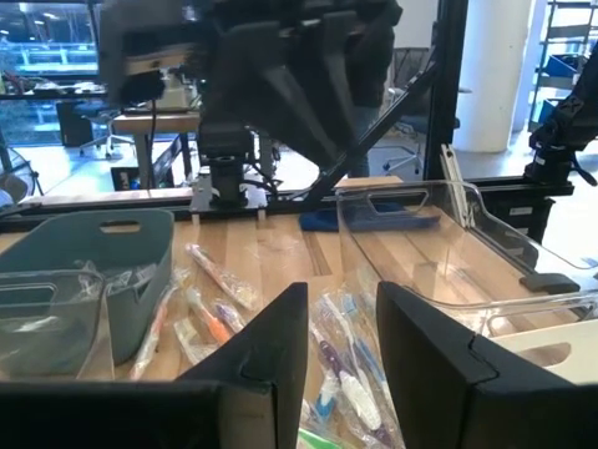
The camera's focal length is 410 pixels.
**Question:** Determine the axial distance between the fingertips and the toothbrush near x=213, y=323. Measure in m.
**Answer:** 0.247 m

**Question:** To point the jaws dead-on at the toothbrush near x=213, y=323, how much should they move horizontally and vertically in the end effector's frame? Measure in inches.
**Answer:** left by 4.3 in, down by 6.7 in

